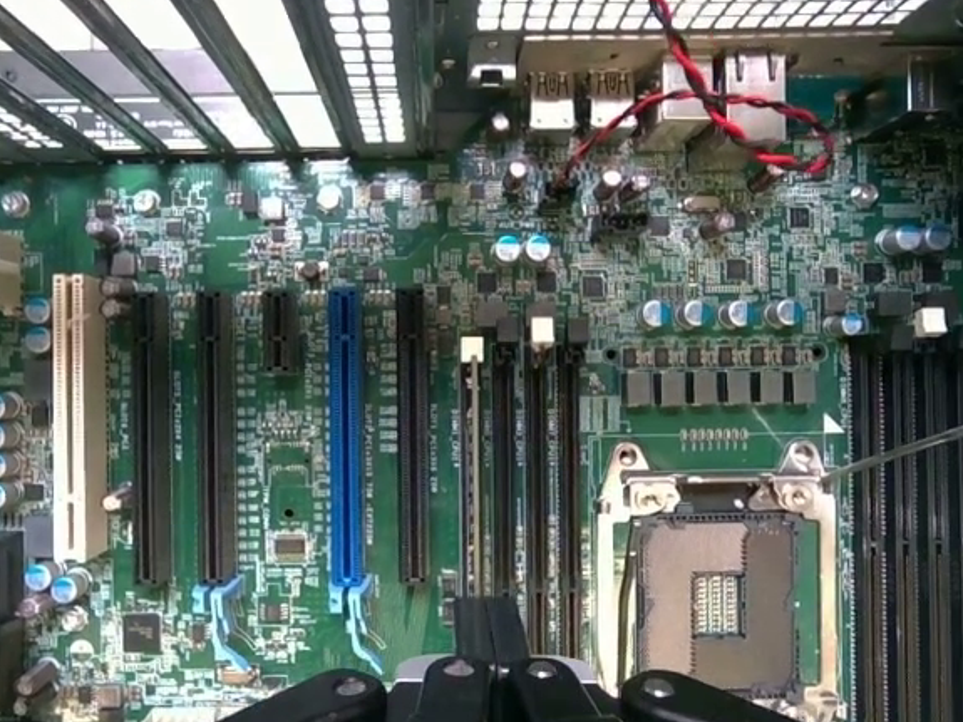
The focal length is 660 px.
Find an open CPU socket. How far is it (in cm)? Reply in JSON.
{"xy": [719, 590], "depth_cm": 20.8}
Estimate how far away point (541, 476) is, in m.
0.20
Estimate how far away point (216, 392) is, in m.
0.20
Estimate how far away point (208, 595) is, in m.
0.20
